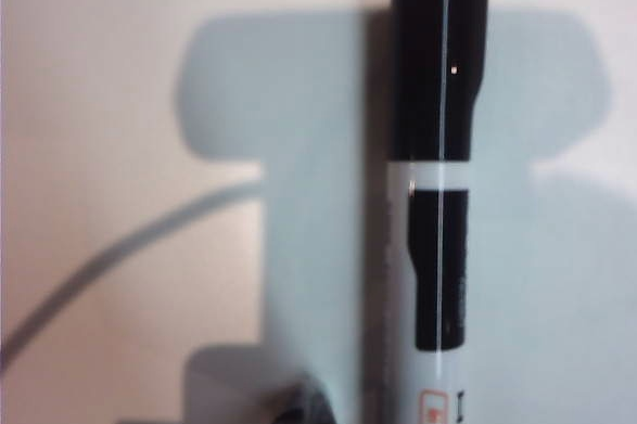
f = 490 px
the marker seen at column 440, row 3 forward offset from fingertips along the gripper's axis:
2 centimeters
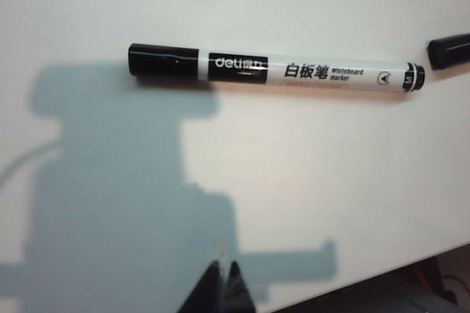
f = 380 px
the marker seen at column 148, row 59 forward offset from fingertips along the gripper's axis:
10 centimeters
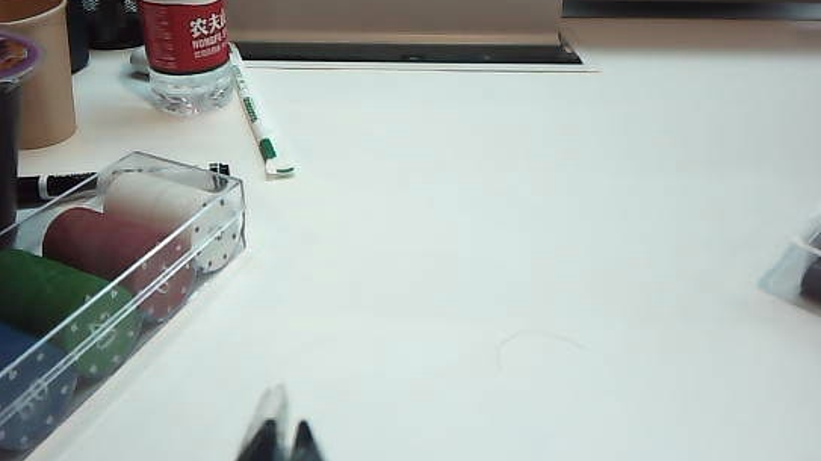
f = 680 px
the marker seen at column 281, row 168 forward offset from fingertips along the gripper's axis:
33 centimeters
